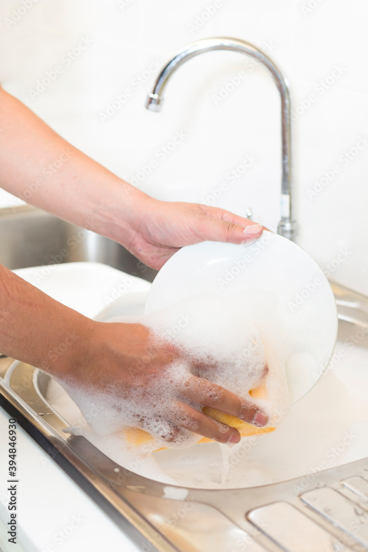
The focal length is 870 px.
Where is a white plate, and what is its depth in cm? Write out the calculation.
Pixel: (265, 277)
Opposite edges: (177, 251), (336, 334)
Size in the image = √((336 - 177)² + (334 - 251)²) = 179 px
True size ≈ 18.8 cm
Distance = focal length × true size / size in the image = 870 × 18.8 / 179 = 91.4 cm
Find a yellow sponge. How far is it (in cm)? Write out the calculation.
Pixel: (213, 413)
Opposite edges: (127, 440), (267, 396)
Size in the image = √((267 - 127)² + (440 - 396)²) = 147 px
True size ≈ 14.2 cm
Distance = focal length × true size / size in the image = 870 × 14.2 / 147 = 84.0 cm
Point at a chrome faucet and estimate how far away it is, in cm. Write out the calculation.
Pixel: (284, 102)
Opposite edges: (197, 41), (296, 232)
Size in the image = √((296 - 197)² + (232 - 41)²) = 215 px
True size ≈ 27.4 cm
Distance = focal length × true size / size in the image = 870 × 27.4 / 215 = 110.9 cm
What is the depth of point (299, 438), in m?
0.939
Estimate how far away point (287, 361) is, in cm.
89.4
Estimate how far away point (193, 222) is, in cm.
100.0
